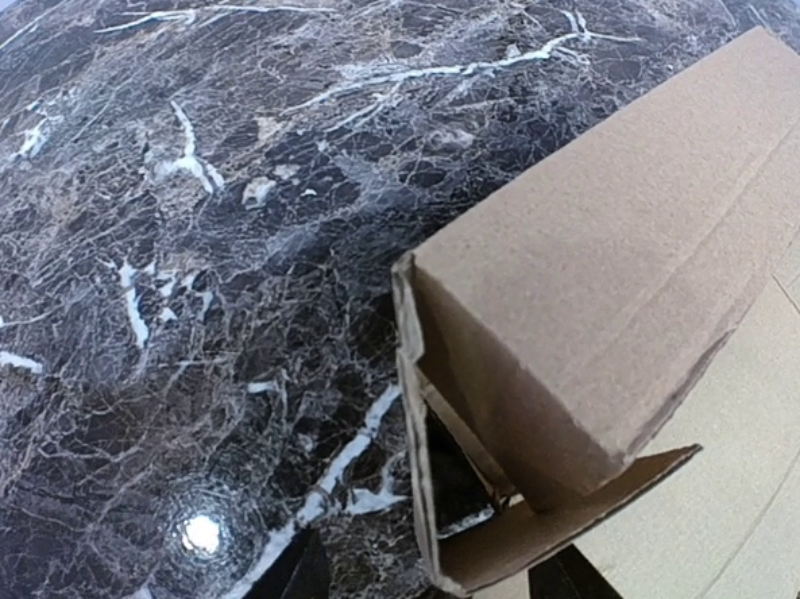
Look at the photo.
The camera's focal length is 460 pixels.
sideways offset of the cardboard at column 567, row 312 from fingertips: 2.4 cm right
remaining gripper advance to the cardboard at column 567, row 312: 1.1 cm
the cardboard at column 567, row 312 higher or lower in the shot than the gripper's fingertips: higher
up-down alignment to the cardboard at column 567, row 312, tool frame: 5.3 cm up
